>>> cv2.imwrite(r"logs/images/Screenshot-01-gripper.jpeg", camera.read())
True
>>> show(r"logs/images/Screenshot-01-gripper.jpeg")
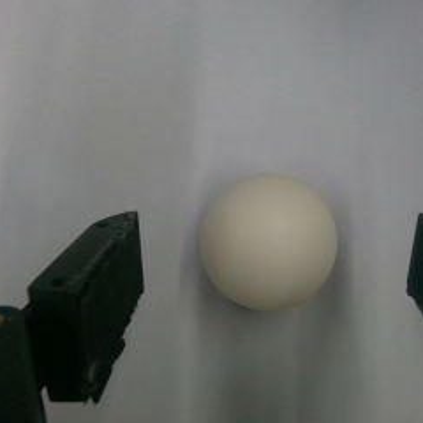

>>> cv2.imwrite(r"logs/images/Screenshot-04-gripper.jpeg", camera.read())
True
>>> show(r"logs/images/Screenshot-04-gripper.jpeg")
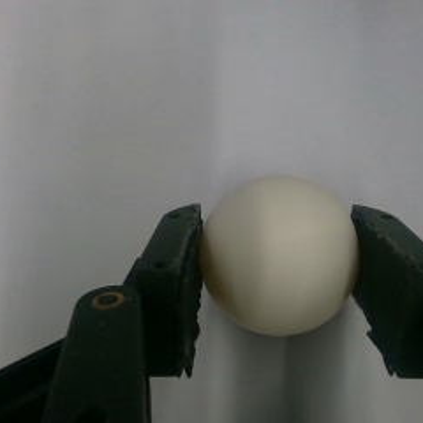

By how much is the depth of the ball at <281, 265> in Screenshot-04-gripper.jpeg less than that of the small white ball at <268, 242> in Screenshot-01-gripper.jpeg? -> 2.7 centimetres.
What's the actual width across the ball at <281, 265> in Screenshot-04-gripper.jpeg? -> About 3.3 centimetres.
